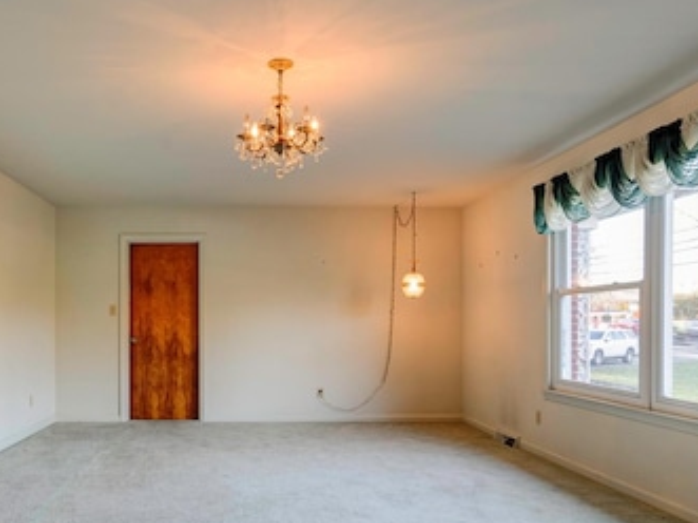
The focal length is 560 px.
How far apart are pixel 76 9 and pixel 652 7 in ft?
7.98

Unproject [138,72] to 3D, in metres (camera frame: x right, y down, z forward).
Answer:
(-1.13, -0.98, 2.96)

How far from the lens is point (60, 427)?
5.48 m

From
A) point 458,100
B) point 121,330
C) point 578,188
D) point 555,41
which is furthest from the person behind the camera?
point 121,330

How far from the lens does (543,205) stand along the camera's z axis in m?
4.98

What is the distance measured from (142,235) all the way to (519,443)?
14.6ft

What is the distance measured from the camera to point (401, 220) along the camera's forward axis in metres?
6.78

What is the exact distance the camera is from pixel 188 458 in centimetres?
437

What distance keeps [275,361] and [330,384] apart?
685mm

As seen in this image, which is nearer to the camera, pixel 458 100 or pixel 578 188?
pixel 458 100

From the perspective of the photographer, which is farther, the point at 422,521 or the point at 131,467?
the point at 131,467

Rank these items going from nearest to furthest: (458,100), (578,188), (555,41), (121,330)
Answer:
(555,41) → (458,100) → (578,188) → (121,330)

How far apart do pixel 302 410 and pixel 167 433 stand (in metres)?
1.61

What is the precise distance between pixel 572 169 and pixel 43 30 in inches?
146

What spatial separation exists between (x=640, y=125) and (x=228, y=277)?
13.2 ft

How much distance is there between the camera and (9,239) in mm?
4798

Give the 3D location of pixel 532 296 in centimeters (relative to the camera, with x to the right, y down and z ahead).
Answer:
(154, 34, 526)

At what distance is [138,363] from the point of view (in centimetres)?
610

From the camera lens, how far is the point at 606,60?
3282 millimetres

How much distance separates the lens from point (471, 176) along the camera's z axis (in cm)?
555

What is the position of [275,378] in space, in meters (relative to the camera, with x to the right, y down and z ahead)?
(-0.88, 1.36, 6.32)

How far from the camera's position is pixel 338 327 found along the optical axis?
6.52 meters

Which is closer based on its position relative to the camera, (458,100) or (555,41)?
(555,41)
